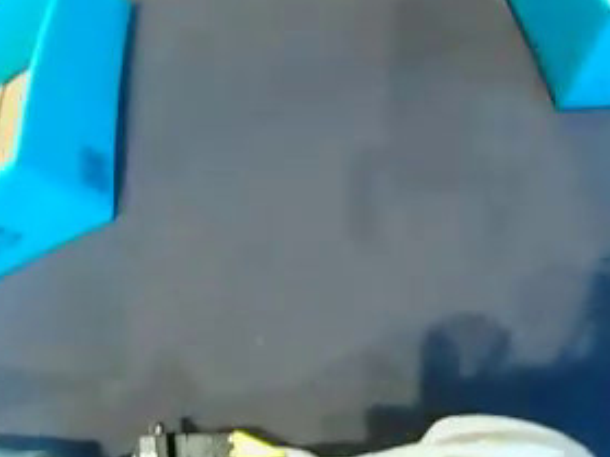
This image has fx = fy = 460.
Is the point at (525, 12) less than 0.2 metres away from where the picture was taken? no
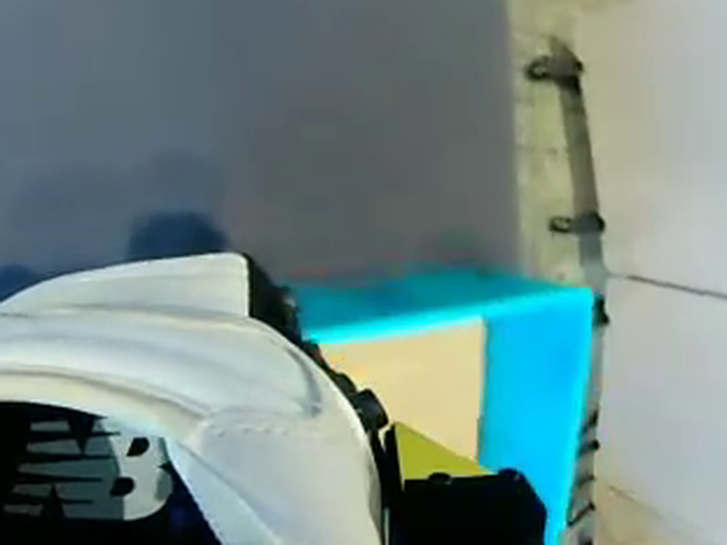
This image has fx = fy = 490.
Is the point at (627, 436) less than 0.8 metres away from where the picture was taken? no
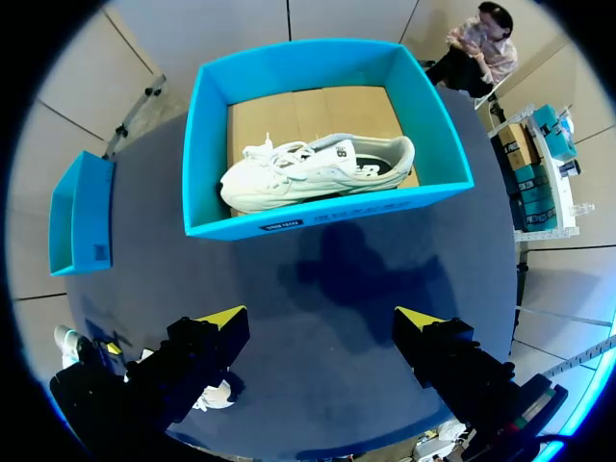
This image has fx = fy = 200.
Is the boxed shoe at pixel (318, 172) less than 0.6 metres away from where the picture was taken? yes
